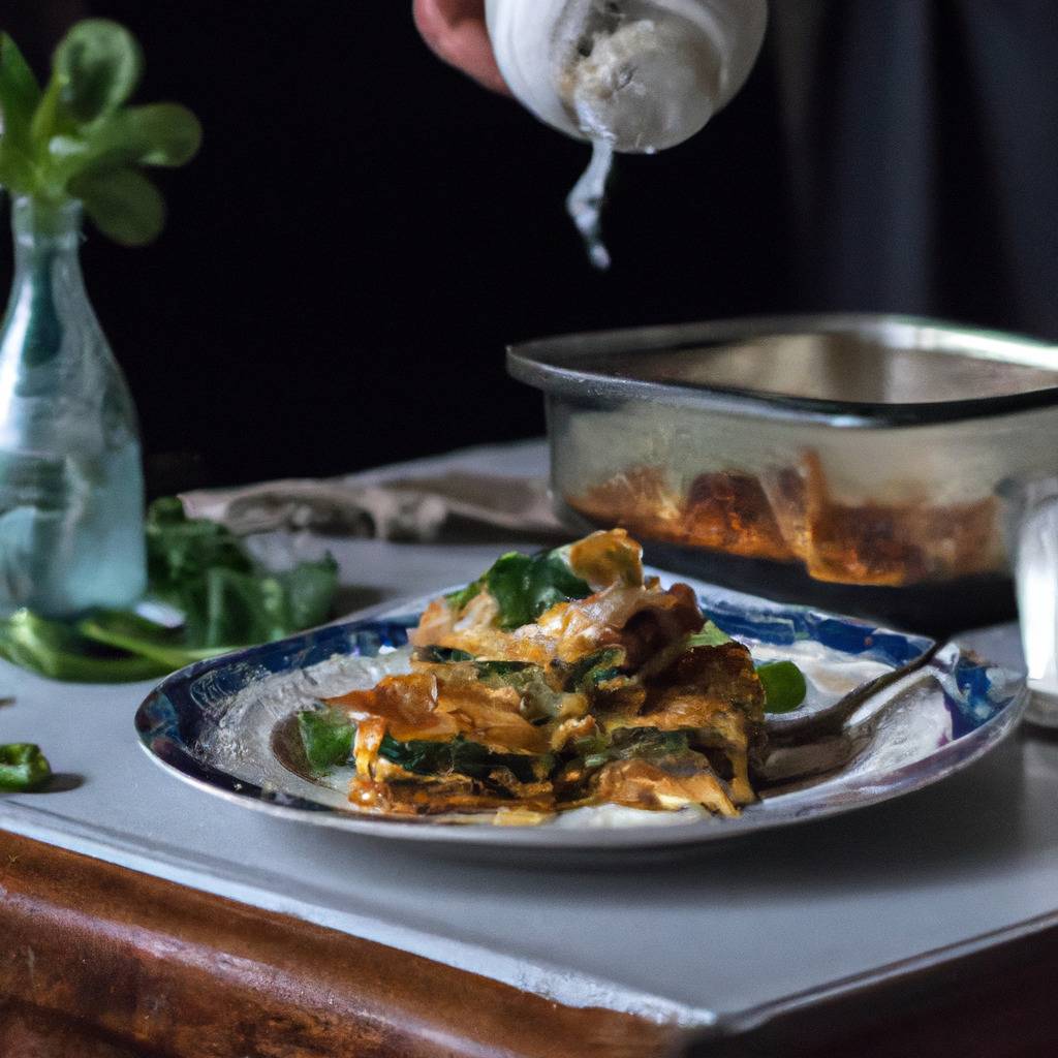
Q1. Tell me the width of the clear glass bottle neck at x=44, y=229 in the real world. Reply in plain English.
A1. A gripper closing on the clear glass bottle neck at x=44, y=229 needs an opening of about 2.5 centimeters.

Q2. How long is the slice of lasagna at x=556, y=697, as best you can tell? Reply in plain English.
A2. Measured along its longest side, the slice of lasagna at x=556, y=697 is about 13.2 centimeters.

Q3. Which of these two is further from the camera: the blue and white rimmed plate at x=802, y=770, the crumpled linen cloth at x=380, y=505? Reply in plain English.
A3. Ranking the blue and white rimmed plate at x=802, y=770 and the crumpled linen cloth at x=380, y=505 by depth, the farther comes out as the crumpled linen cloth.

